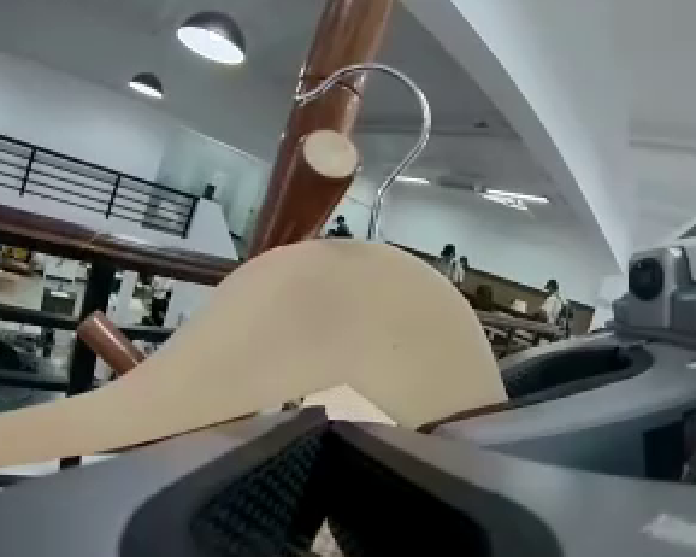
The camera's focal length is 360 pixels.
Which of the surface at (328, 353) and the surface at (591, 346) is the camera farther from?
the surface at (591, 346)
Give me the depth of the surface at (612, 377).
10.7 cm
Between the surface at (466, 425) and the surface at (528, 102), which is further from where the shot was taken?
the surface at (528, 102)
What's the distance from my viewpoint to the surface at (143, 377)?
10.4 cm
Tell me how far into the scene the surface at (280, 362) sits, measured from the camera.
10.6 cm
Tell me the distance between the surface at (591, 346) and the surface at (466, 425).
8.5 cm
